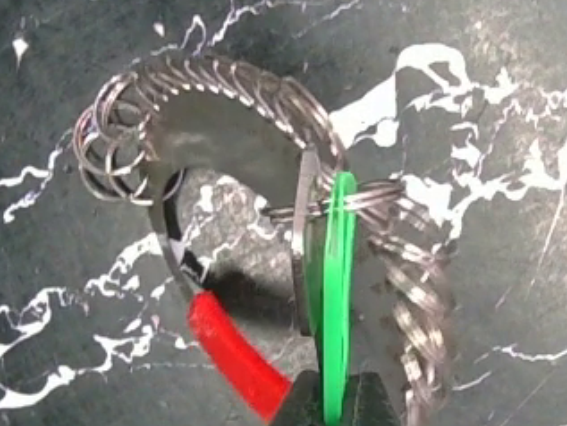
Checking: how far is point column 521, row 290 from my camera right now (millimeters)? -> 237 millimeters
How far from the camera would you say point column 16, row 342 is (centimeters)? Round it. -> 26 centimeters
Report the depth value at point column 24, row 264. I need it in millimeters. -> 260 millimeters
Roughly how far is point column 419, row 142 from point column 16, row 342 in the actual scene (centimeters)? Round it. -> 15 centimeters
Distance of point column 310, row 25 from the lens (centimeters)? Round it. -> 24 centimeters
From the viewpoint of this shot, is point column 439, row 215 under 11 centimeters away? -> no
